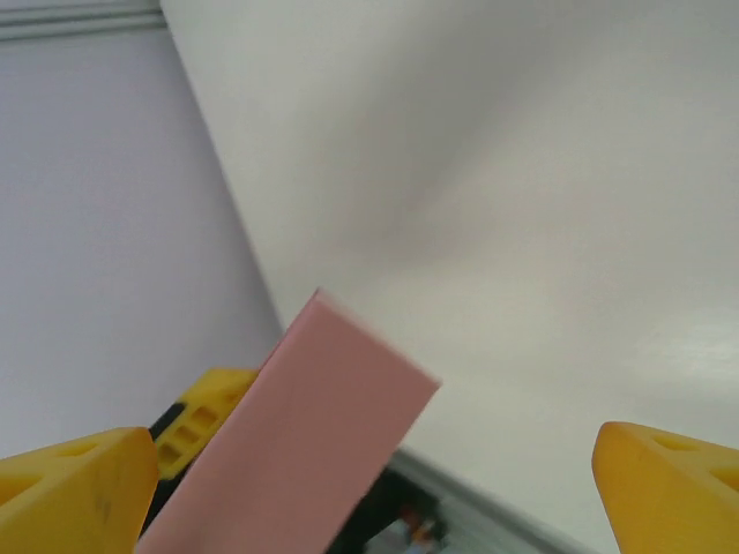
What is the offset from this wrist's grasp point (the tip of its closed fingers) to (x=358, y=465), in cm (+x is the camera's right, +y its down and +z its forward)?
(-0.5, 1.7, 3.0)

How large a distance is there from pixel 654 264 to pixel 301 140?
345 millimetres

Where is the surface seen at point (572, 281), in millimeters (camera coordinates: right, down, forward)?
(106, 3, 237)

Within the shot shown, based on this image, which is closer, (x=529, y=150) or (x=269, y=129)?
(x=529, y=150)

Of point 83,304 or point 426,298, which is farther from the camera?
point 83,304

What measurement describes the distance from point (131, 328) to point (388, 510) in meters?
0.48

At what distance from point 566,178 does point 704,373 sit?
10.6cm

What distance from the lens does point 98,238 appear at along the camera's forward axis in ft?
2.23

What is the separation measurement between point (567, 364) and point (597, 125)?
0.442 ft

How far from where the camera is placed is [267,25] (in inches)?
16.60

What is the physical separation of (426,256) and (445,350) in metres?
0.08

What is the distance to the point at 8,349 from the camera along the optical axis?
629mm

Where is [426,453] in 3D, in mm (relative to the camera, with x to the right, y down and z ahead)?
(57, 183, 465)

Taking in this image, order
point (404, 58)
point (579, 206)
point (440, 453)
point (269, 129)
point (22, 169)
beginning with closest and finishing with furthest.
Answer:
point (579, 206)
point (404, 58)
point (440, 453)
point (269, 129)
point (22, 169)

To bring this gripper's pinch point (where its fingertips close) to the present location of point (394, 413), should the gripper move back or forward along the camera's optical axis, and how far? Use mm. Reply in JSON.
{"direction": "forward", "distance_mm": 31}

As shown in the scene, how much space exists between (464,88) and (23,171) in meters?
0.67

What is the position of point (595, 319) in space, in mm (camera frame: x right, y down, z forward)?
(116, 22, 233)

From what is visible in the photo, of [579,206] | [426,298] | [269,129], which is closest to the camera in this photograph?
[579,206]

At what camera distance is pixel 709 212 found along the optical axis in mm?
171

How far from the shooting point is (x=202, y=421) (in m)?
0.21

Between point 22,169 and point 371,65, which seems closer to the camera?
point 371,65

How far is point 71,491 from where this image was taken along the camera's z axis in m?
0.07

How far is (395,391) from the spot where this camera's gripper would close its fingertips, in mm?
31

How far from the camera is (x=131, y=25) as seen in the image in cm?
69.7

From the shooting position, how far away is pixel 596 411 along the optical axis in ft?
0.84

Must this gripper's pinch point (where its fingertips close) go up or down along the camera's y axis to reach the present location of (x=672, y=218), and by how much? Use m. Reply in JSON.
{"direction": "up", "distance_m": 0.059}

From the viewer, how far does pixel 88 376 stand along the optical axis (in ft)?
2.23
